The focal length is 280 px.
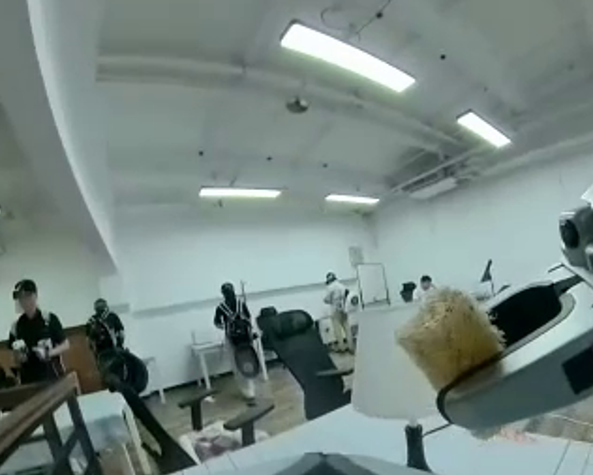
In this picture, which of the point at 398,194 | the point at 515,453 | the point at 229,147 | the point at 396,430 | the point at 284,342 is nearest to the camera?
the point at 515,453

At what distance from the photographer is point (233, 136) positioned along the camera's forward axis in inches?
151.71

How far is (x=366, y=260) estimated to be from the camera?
668.1 centimetres

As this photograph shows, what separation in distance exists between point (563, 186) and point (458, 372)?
5.764 meters

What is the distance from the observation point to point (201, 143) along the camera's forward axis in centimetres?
384.1

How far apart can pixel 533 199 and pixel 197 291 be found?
6044 millimetres

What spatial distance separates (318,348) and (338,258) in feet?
14.749

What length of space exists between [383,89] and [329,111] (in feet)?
2.691

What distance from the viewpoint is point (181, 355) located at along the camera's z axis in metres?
4.285

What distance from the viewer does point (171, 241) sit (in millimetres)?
4717

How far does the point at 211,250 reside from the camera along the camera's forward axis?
501.2 centimetres

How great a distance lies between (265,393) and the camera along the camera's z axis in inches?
135.42

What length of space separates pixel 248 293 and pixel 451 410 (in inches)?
205.07

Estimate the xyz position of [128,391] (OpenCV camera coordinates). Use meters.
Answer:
(-0.614, 0.508, 0.837)

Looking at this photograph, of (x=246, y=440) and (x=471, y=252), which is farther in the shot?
(x=471, y=252)

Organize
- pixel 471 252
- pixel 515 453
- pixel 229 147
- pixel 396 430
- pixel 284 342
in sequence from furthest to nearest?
pixel 471 252 > pixel 229 147 > pixel 284 342 > pixel 396 430 > pixel 515 453

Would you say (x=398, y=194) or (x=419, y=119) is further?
(x=398, y=194)

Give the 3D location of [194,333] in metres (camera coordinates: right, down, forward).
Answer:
(-1.670, 1.468, 4.275)

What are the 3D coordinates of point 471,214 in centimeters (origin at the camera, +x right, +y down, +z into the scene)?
(334.8, -57.9, 505.2)

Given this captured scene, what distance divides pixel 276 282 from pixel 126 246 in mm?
2726

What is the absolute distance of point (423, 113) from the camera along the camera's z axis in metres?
4.135

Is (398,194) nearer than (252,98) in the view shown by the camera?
No

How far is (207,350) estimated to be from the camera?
4057 millimetres
